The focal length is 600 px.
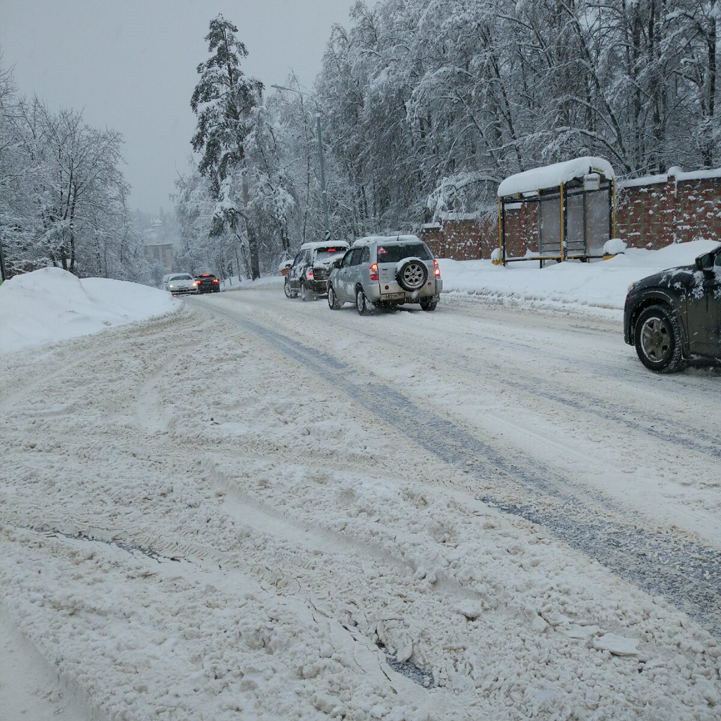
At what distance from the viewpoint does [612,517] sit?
3.41 m

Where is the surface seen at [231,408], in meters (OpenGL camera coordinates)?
(-1.29, -0.48, -6.01)

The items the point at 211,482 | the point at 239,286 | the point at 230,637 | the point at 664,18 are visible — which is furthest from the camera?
the point at 239,286

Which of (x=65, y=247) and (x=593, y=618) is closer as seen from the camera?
(x=593, y=618)

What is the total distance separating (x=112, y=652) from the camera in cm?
240

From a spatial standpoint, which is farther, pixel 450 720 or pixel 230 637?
pixel 230 637

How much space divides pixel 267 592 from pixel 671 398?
455 centimetres

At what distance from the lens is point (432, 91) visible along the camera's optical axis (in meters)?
27.7

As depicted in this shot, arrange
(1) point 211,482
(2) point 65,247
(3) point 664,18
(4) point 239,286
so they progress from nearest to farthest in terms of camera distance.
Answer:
(1) point 211,482 → (3) point 664,18 → (2) point 65,247 → (4) point 239,286

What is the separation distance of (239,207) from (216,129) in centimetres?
540

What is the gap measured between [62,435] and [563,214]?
17373 millimetres

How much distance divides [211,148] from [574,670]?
44.4 metres

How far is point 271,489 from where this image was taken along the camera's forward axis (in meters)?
3.98

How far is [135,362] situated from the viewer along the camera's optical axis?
8.82 m

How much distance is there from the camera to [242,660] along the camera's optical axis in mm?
2357

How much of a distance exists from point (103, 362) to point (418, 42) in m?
27.3

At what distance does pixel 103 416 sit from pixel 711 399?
587 centimetres

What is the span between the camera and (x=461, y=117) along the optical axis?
96.1 feet

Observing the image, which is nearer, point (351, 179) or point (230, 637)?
point (230, 637)

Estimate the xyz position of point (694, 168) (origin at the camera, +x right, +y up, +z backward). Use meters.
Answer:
(12.54, 7.20, -22.52)

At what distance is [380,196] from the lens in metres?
40.0

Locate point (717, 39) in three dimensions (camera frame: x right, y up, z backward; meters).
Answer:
(12.03, 10.83, -20.25)

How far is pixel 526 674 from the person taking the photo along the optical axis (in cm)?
225
